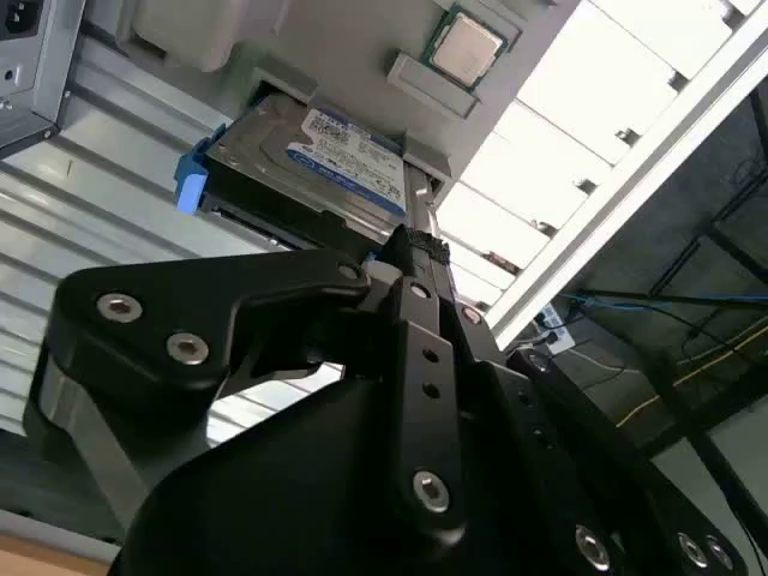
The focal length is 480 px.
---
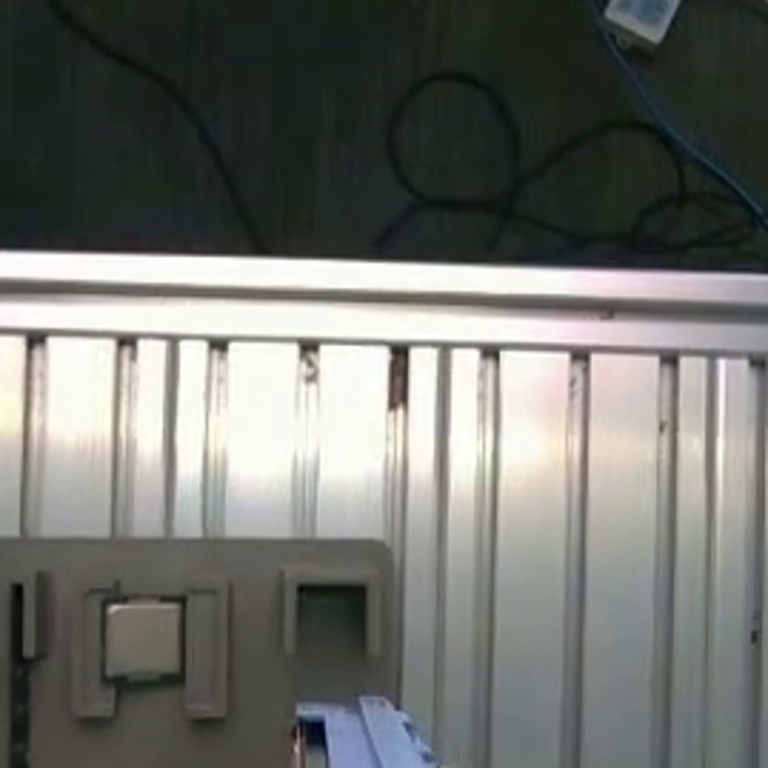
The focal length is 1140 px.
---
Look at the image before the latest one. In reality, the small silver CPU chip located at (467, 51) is 0.038 m wide.
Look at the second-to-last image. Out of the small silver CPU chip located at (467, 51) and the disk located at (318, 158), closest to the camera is the disk.
